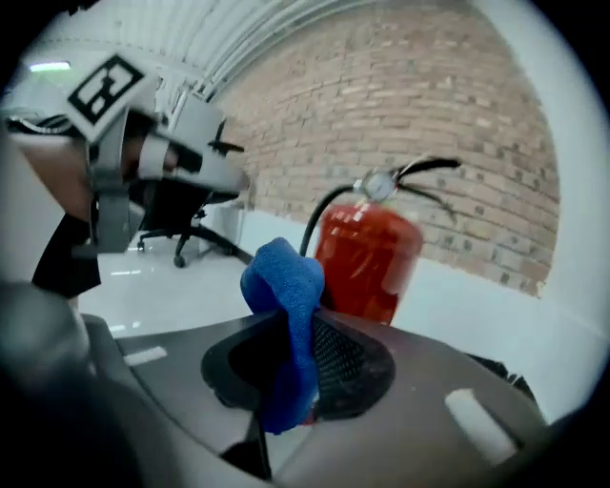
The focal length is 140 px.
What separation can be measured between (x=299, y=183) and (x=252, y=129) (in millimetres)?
776

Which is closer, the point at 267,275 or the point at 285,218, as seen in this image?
the point at 267,275

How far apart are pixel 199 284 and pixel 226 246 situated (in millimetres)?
450

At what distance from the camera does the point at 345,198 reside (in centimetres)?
57.0

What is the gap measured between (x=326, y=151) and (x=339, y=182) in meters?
0.18

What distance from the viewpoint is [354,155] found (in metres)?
0.54

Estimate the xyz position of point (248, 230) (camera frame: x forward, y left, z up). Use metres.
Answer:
(0.907, 0.359, 0.066)

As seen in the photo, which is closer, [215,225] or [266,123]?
[266,123]

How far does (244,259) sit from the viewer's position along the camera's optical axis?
900 mm

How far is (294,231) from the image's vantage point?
0.71m

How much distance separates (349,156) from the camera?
54.8cm

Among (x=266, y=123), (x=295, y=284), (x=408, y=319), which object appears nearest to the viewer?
(x=295, y=284)

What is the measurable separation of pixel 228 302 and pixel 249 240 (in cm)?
45.7

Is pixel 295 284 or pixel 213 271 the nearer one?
pixel 295 284

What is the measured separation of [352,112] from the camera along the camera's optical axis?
1.692 ft

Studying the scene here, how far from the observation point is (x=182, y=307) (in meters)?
0.40

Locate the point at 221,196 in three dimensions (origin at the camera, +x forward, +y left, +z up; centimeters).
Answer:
(82.8, 51.9, 27.7)

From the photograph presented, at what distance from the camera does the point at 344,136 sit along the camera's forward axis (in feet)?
1.81

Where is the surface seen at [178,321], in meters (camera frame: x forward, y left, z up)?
(0.335, 0.393, -0.258)

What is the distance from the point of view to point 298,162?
0.70 metres

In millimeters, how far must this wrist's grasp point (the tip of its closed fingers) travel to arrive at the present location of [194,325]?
463

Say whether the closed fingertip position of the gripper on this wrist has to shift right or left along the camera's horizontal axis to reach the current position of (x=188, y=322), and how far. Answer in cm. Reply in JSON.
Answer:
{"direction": "left", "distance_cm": 35.7}

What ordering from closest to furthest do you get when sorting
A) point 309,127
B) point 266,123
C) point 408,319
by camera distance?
point 408,319
point 309,127
point 266,123

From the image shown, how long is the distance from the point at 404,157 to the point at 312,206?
1.429 feet

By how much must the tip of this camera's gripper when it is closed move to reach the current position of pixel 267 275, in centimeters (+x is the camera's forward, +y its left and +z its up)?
(0.0, 2.0, 2.6)

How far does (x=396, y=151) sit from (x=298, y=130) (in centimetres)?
53.7

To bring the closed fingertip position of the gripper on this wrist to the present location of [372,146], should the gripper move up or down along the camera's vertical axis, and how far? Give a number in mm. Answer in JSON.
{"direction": "up", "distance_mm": 432}
